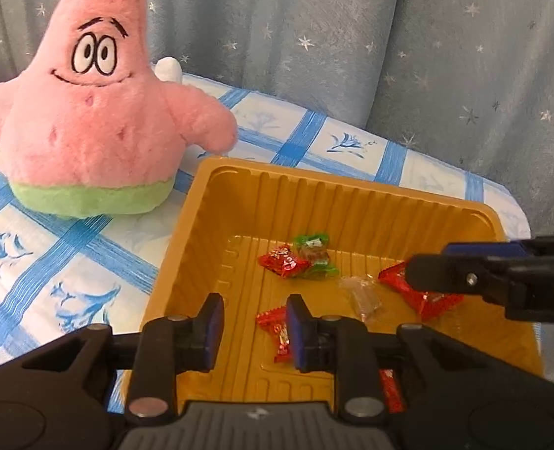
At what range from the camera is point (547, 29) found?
0.32 m

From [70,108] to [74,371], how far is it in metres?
0.21

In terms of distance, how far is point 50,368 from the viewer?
0.236 ft

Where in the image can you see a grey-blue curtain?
[415, 22]

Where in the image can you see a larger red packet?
[419,295]

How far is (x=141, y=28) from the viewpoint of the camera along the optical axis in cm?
25.0

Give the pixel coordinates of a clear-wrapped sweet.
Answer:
(360, 297)

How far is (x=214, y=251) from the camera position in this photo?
0.949 ft

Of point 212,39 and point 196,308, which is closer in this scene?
point 196,308

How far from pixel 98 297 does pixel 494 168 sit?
531 mm

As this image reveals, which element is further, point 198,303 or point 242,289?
point 242,289

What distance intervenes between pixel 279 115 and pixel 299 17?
0.14 m

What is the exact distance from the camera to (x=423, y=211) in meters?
0.31

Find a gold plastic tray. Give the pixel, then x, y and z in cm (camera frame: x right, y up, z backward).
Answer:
(188,220), at (-6.2, 0.3, -25.1)

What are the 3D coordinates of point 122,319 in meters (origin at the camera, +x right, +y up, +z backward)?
(-0.118, -0.074, -0.259)

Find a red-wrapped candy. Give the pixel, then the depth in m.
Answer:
(283, 263), 0.297 m

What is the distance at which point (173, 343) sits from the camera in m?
0.09

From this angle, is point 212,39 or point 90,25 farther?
point 212,39

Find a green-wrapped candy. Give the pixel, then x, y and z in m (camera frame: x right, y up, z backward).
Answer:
[313,256], at (0.031, -0.027, -0.308)

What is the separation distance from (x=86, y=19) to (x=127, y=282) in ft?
0.69

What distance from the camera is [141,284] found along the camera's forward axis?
282 mm

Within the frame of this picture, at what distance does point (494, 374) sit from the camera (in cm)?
6.6

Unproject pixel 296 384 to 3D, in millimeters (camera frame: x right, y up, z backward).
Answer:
(15, -114, -246)
